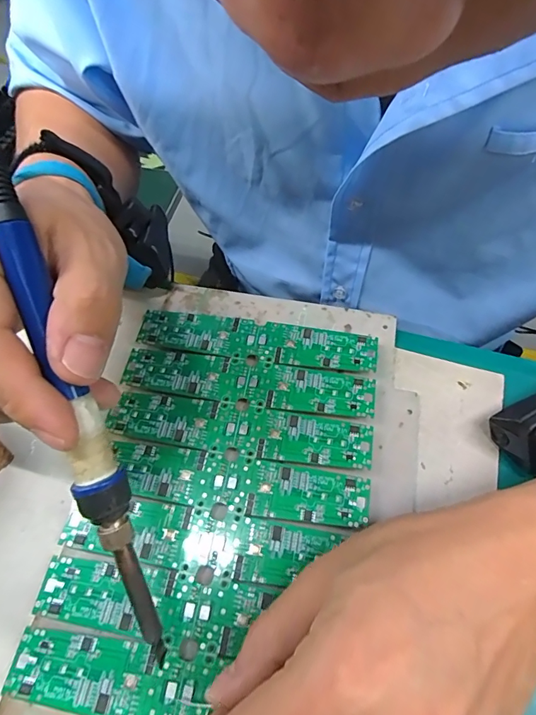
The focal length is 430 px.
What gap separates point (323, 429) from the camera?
23.7 centimetres

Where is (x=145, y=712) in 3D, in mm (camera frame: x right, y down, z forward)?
(-50, 147, 184)

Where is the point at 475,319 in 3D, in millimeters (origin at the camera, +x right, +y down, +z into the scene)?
(153, -28, 305)

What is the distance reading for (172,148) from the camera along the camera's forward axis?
0.299 meters

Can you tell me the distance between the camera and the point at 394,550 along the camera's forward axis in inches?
6.20

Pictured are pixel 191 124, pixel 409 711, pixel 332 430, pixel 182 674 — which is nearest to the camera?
pixel 409 711

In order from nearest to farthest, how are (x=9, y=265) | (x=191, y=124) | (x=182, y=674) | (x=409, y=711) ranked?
1. (x=409, y=711)
2. (x=9, y=265)
3. (x=182, y=674)
4. (x=191, y=124)

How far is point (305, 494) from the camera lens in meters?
0.221

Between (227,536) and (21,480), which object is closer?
(227,536)

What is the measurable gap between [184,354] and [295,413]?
0.256ft

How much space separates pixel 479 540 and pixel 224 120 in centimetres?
27.2

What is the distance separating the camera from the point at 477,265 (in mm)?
274

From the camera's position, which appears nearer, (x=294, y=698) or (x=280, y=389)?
(x=294, y=698)

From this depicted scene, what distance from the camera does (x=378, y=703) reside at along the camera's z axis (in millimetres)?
120

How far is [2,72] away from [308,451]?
8.768 ft

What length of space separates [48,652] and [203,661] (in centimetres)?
6.9

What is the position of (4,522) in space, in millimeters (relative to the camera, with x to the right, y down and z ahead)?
(-138, 86, 233)

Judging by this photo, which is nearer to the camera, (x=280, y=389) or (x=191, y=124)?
(x=280, y=389)

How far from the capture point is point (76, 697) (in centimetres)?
18.9

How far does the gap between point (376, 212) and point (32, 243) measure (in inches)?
8.12

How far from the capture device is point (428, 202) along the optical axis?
0.838ft

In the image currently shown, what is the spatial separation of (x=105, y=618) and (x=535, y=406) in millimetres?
234

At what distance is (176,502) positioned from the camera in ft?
0.733
